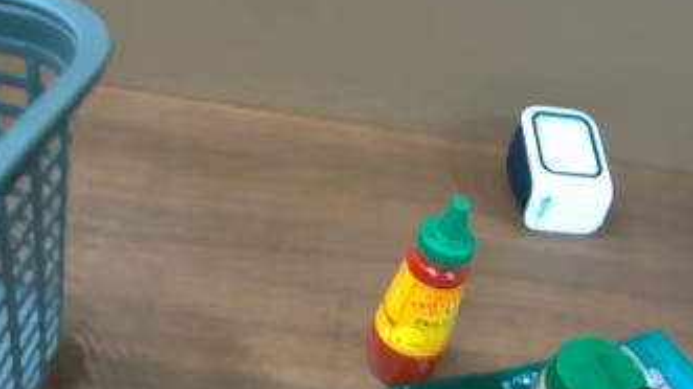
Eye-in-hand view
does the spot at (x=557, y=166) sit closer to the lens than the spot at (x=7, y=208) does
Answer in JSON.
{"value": false}
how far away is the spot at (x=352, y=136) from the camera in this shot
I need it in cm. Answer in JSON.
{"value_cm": 82.0}
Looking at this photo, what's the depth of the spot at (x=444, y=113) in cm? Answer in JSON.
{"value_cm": 83.7}
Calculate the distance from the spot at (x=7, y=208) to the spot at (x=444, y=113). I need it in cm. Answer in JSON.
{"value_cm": 60.1}
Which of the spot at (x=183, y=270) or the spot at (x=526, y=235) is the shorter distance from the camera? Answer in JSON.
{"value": "spot at (x=183, y=270)"}
